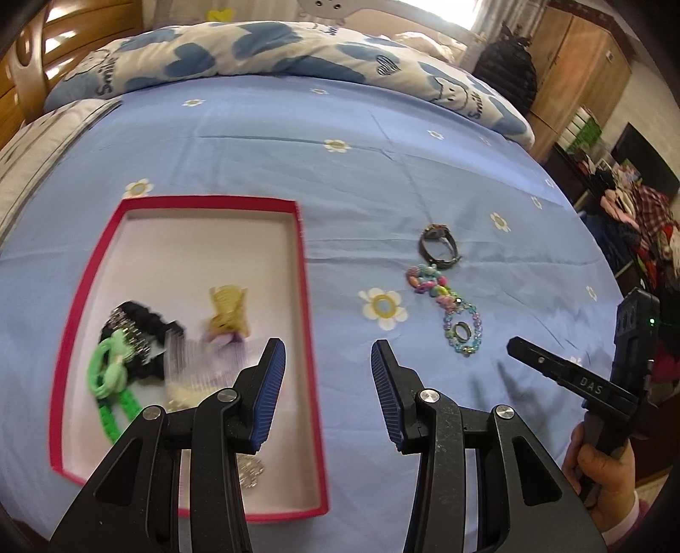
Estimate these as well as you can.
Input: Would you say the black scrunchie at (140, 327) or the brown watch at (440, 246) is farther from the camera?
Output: The brown watch
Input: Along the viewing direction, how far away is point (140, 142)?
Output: 31.9 centimeters
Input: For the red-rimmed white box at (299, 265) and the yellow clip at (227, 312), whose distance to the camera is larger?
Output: The red-rimmed white box
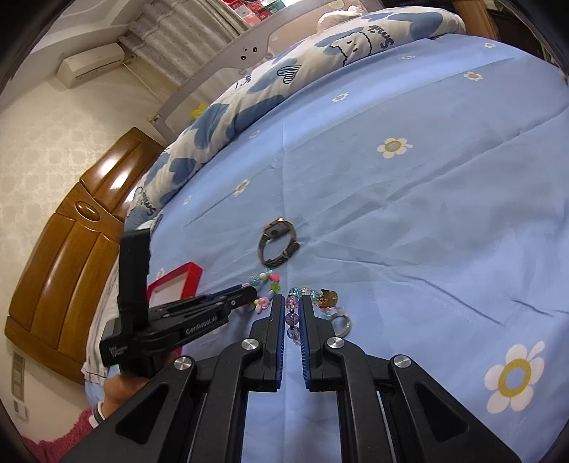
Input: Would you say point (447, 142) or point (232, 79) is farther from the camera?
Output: Point (232, 79)
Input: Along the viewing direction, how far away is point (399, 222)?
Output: 19.7 centimeters
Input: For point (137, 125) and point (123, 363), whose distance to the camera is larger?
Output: Point (137, 125)
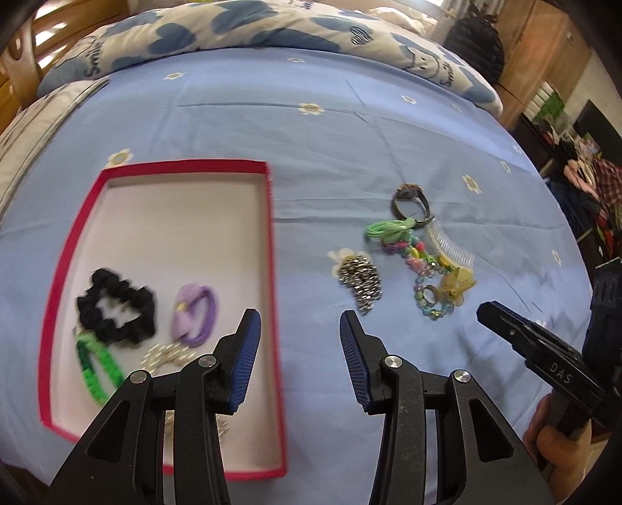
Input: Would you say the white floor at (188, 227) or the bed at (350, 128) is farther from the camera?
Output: The bed
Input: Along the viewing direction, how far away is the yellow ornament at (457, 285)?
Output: 20.7 centimeters
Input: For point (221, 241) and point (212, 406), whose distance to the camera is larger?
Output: Point (221, 241)
